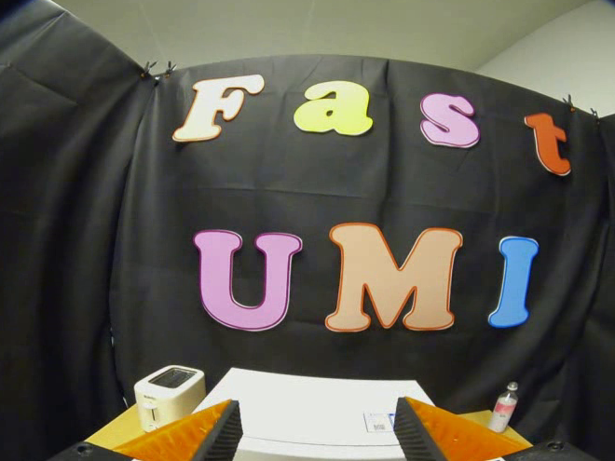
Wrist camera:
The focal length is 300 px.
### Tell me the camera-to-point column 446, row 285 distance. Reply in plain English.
Looks like 27.5in.

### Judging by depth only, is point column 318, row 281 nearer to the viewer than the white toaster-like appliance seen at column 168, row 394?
no

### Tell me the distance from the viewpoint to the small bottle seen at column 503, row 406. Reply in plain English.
19.4in from the camera.

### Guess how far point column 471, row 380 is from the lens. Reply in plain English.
Looks like 25.7in.

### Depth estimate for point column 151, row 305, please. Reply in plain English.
Depth: 29.0in.

